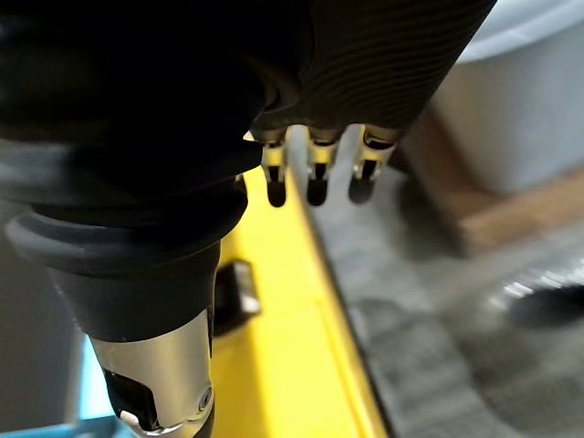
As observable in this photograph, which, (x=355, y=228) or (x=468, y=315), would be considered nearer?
(x=468, y=315)

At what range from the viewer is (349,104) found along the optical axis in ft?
0.261

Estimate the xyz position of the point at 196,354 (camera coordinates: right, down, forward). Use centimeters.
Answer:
(-2.9, 3.9, 8.6)

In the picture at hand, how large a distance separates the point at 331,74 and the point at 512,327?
569mm

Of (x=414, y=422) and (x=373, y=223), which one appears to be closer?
(x=414, y=422)

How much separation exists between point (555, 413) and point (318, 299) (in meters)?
0.390

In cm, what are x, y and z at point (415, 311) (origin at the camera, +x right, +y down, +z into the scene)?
(24.7, 15.8, 54.0)

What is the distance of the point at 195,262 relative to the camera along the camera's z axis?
70 mm

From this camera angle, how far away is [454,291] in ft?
1.700

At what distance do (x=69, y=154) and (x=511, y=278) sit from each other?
24.11 inches

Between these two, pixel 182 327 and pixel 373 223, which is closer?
pixel 182 327

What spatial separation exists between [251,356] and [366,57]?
47.6 centimetres

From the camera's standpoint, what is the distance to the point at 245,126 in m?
0.061

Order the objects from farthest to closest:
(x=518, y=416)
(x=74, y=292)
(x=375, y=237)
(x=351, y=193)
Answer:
(x=375, y=237), (x=518, y=416), (x=351, y=193), (x=74, y=292)

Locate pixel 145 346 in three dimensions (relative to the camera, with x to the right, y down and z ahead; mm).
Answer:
(-39, 32, 75)

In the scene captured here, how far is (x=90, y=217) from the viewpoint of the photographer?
5.4 cm

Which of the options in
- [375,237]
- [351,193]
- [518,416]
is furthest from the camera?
[375,237]

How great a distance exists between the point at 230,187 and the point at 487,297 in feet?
1.879

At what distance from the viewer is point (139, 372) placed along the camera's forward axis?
7.6 cm

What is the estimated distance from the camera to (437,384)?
489 millimetres

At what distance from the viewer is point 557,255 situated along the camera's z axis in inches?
17.91

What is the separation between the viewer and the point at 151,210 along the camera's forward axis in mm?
55

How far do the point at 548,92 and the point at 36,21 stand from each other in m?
0.296
